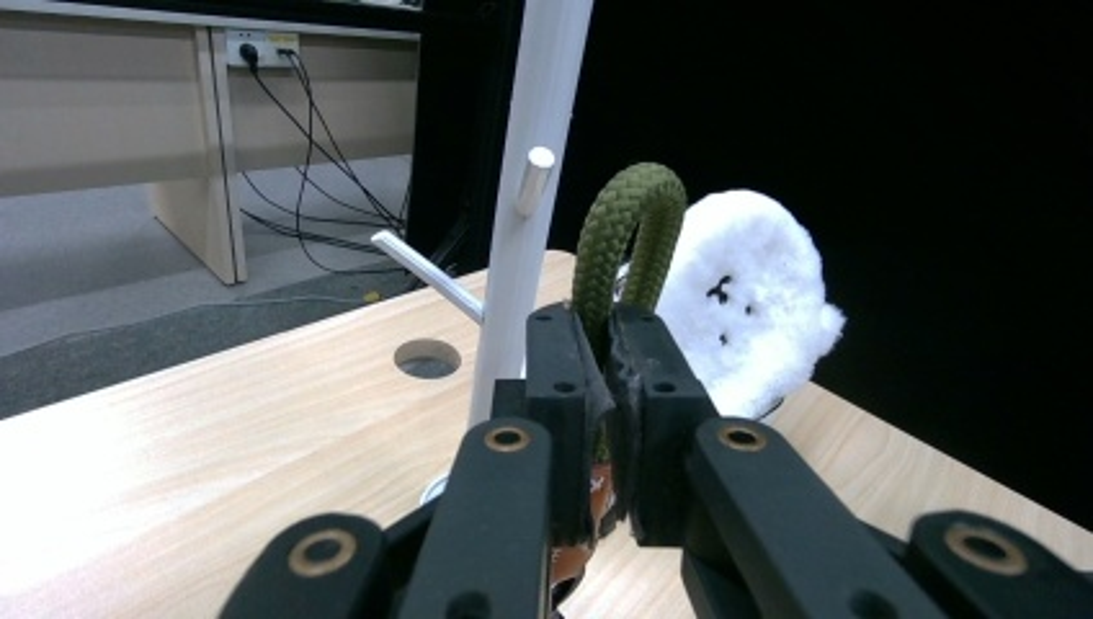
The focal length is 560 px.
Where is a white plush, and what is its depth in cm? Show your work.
Pixel: (754, 326)
Endpoints: (693, 207), (800, 384)
Span in pixels = sqrt((800 - 693)^2 + (384 - 207)^2) = 207 px
Physical span ≈ 12.4 cm
Depth = focal length * physical span / span in pixels = 560 * 12.4 / 207 = 33.5 cm
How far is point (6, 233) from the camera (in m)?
1.589
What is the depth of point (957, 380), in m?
0.880
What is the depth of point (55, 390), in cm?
115.5
